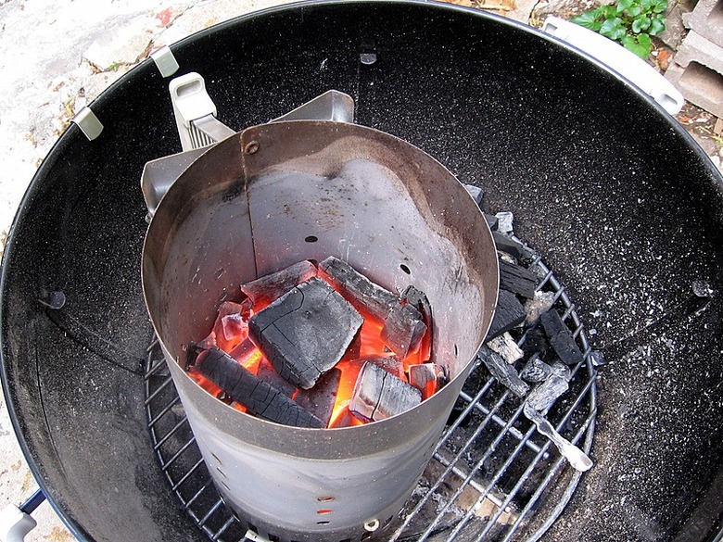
Prompt: Work out how far the burning charcoal at (252,391) is from the camera's viewpoint. No need to be exact.
Response: roughly 26 in

